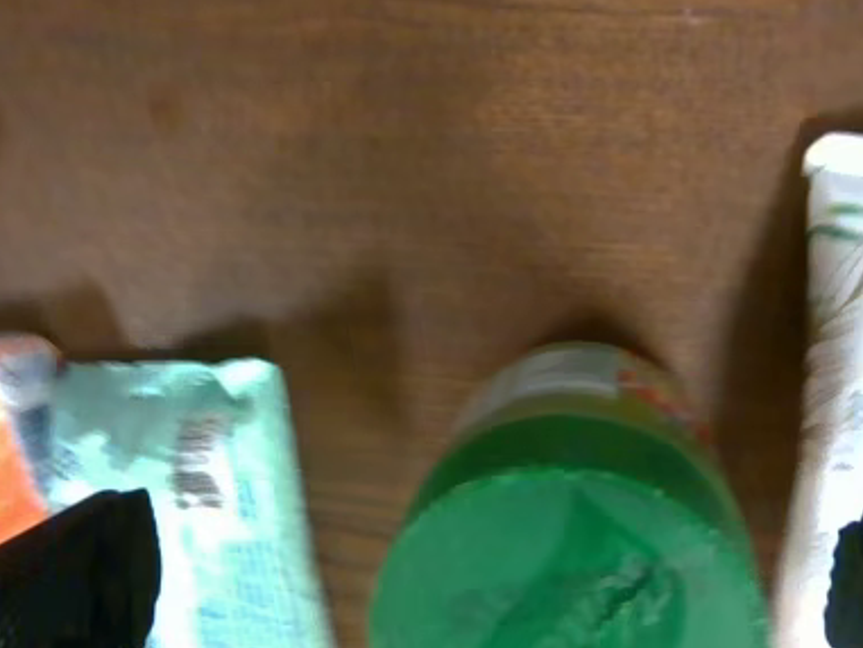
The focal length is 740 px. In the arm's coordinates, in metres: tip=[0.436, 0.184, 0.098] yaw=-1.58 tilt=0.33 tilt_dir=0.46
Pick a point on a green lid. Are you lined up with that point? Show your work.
Green lid: pixel (569, 567)
Spot straight below the gripper: (509, 463)
Offset right in the picture ≈ 0.010 m
Offset up in the picture ≈ -0.014 m
Picture right, in the arm's axes = (cos(yaw), sin(yaw)) = (cos(-1.58), sin(-1.58)) = (-0.009, -1.000)
Picture up, in the arm's axes = (-sin(yaw), cos(yaw)) = (1.000, -0.009)
Move = offset right * picture right + offset up * picture up = 0.010 * (-0.009, -1.000) + (-0.014) * (1.000, -0.009) = (-0.014, -0.010) m
Target = tip + move = (0.436, 0.184) + (-0.014, -0.010) = (0.422, 0.174) m
Length of the move = sqrt((-0.014)^2 + (-0.010)^2) = 0.017 m
Lined up (within 0.02 m)? 0.017 < 0.02, so yes
